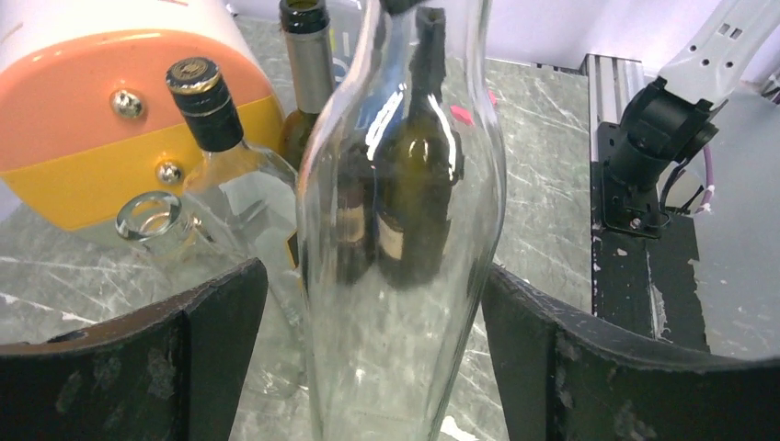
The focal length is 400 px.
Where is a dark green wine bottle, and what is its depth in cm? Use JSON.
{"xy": [420, 152], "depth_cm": 10.0}
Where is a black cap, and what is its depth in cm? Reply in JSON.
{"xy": [304, 17], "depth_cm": 22.2}
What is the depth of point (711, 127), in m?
0.41
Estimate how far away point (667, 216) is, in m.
0.49
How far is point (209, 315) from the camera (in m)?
0.10
